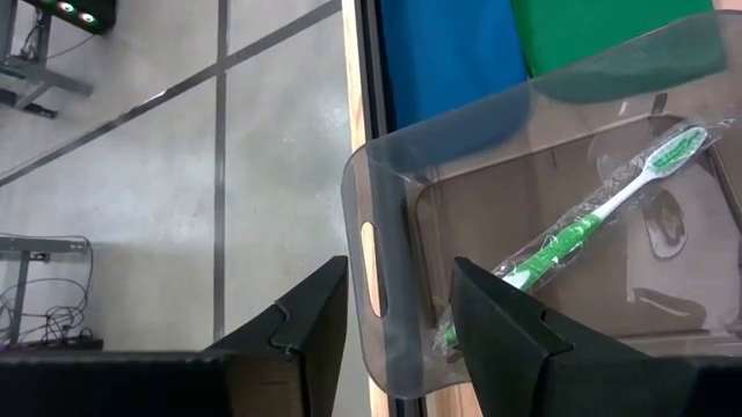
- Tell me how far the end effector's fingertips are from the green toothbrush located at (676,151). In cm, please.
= 18.2
